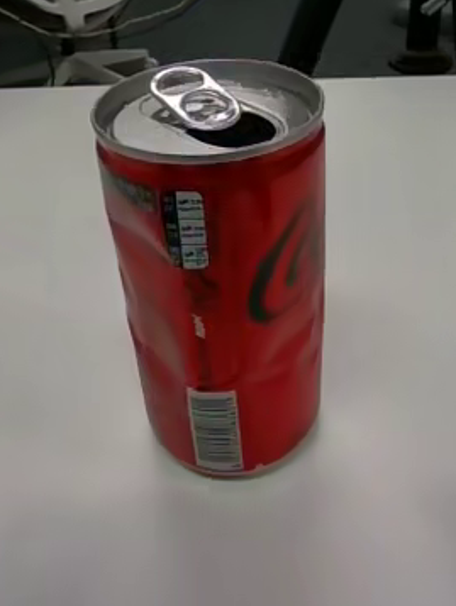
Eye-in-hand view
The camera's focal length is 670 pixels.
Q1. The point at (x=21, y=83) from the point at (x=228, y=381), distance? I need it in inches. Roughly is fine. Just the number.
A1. 110

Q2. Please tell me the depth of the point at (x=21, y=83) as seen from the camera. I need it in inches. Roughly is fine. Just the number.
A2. 105

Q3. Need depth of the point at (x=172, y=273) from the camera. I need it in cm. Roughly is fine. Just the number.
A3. 15

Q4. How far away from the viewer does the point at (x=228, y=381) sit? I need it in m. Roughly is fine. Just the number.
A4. 0.16

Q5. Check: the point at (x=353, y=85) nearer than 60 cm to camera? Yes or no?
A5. Yes

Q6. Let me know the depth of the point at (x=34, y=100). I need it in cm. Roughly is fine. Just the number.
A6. 42

